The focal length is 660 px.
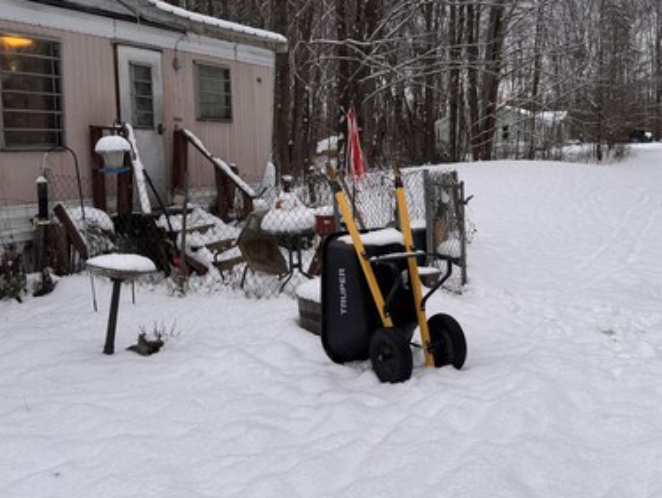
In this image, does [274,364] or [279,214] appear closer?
[274,364]

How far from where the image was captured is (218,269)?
23.0ft

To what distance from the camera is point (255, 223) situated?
6.50 metres

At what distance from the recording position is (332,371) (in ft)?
13.6

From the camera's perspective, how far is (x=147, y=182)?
8386 millimetres

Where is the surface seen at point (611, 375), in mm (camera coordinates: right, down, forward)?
(1677, 749, 3885)

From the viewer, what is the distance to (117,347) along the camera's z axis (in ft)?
16.1

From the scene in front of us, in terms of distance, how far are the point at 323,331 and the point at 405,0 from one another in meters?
14.4

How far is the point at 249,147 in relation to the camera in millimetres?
10988

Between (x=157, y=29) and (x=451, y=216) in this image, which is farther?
(x=157, y=29)

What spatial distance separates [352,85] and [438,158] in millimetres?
8966

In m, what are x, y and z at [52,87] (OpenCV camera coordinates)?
(-3.18, -1.86, 7.63)

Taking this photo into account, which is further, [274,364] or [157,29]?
[157,29]

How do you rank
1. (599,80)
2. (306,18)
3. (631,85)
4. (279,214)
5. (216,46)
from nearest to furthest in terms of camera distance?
(279,214), (216,46), (306,18), (599,80), (631,85)

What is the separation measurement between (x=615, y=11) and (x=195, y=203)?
2405 centimetres

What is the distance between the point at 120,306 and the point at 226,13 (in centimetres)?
1744

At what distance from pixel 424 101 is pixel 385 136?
2.26 meters

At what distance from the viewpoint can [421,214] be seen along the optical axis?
28.3ft

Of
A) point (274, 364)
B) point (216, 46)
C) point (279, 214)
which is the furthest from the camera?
point (216, 46)

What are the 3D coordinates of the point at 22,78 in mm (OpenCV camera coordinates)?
(-3340, -1867, 7266)

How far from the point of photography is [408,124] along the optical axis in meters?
23.8

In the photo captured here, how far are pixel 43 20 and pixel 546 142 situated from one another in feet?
73.5

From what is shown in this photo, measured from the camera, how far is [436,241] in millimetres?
6643
